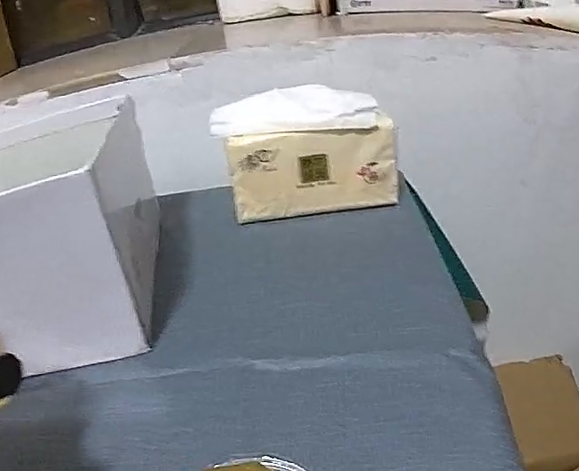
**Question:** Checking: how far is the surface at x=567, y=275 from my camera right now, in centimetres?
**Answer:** Around 67.3 centimetres

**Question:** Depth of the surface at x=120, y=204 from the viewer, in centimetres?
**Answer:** Around 31.6 centimetres

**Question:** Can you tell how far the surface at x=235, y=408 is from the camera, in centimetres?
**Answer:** Around 26.6 centimetres

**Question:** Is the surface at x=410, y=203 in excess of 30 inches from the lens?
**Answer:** No

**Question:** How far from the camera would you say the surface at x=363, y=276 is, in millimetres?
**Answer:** Around 365 millimetres

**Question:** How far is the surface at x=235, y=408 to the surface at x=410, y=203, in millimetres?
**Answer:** Around 264 millimetres

